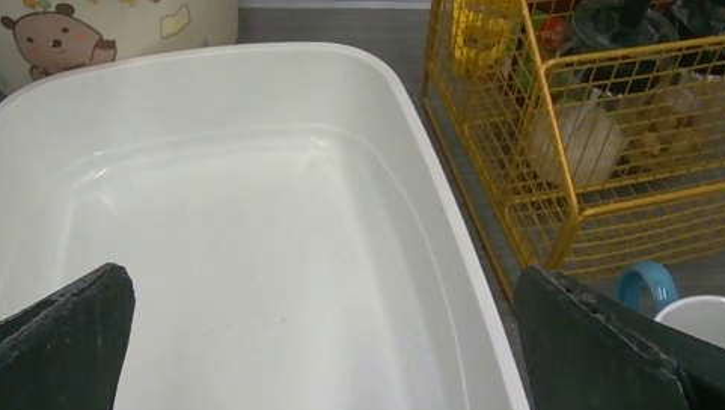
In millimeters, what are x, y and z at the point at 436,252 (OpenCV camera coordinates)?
(43, 28, 382)

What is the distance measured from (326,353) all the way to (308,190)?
0.422 ft

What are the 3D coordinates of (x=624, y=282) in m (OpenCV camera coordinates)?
(0.144, 0.043, 0.360)

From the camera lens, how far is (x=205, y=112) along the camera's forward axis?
47.4 cm

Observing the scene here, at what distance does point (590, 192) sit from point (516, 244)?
0.092 metres

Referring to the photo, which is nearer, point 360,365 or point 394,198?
point 360,365

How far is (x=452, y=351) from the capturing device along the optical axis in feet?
1.185

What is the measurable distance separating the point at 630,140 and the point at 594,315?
0.347m

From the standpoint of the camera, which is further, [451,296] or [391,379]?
[391,379]

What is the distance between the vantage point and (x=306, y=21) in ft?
2.018

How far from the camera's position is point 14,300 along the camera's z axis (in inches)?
15.11

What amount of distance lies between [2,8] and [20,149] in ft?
0.293

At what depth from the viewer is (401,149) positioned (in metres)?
0.424

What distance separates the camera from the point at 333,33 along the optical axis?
605 mm

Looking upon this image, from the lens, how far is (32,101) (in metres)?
0.421

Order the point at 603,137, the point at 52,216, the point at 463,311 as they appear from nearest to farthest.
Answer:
the point at 463,311, the point at 603,137, the point at 52,216

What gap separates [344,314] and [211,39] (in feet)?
0.773

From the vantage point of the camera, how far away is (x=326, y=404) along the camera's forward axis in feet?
1.233

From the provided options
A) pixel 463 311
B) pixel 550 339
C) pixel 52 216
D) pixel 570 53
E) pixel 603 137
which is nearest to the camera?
pixel 550 339

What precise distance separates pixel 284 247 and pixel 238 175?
0.244 ft

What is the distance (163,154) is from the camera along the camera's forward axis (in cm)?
47.9

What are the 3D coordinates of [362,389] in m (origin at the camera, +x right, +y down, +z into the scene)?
(0.000, 0.108, 0.382)

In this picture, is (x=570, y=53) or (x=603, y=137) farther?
(x=603, y=137)
